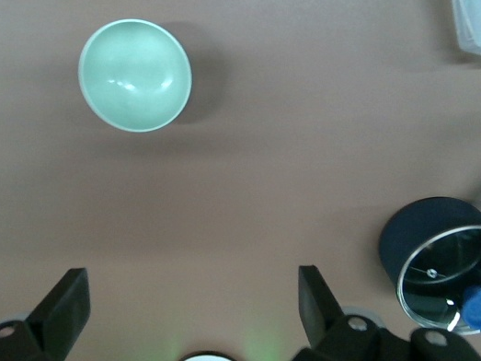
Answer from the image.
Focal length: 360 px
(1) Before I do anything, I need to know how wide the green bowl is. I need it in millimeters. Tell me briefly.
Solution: For the green bowl, the width is 135 millimetres.
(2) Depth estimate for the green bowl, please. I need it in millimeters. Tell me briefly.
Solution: Measured from the camera, the green bowl is 467 millimetres away.
